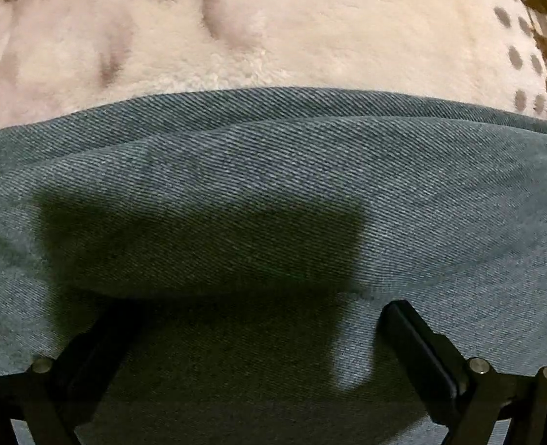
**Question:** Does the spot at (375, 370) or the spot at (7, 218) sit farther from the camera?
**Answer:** The spot at (375, 370) is the farther one.

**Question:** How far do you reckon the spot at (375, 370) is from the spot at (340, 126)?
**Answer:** ~99 mm

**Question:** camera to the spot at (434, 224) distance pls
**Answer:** It's 101 mm away.

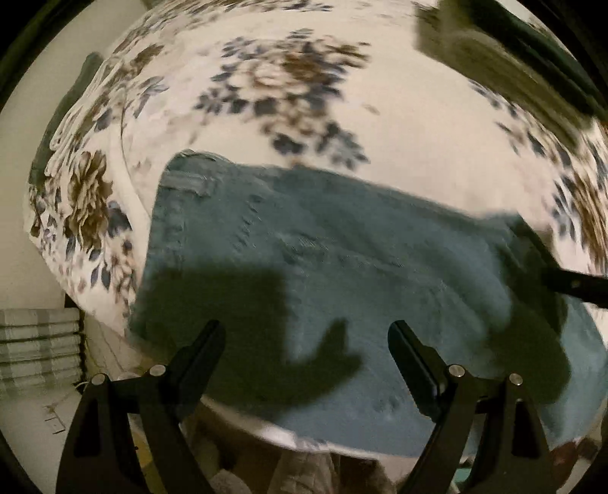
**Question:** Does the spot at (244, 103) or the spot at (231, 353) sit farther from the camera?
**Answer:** The spot at (244, 103) is the farther one.

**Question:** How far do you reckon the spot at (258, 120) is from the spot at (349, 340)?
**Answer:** ~179 mm

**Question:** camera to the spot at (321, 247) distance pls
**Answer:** It's 135 mm away.

